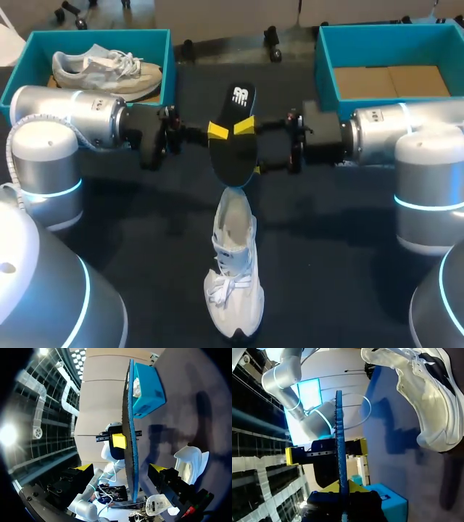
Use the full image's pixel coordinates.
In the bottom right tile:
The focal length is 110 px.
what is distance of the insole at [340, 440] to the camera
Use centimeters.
10 centimeters, roughly.
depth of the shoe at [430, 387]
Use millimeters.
The camera is 169 millimeters from the shoe at [430, 387].
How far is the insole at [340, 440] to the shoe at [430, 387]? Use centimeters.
Just about 22 centimeters.
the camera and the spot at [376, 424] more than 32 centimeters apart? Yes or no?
yes
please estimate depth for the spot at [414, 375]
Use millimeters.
I'd say 178 millimeters.
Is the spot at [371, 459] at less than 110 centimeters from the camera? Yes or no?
yes
